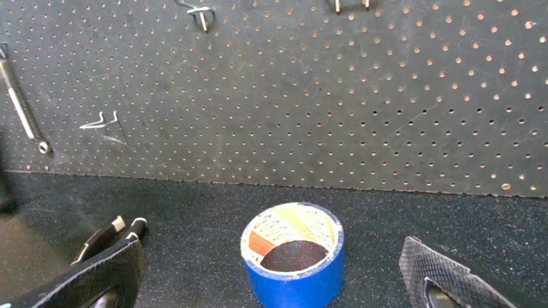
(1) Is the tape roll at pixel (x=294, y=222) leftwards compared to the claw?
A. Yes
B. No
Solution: B
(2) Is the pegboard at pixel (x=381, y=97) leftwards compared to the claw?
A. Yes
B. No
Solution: B
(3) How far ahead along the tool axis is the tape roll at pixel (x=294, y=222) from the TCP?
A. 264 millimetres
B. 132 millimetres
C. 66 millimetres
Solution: B
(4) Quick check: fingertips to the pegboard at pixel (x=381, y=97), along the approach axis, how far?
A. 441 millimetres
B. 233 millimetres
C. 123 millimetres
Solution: B
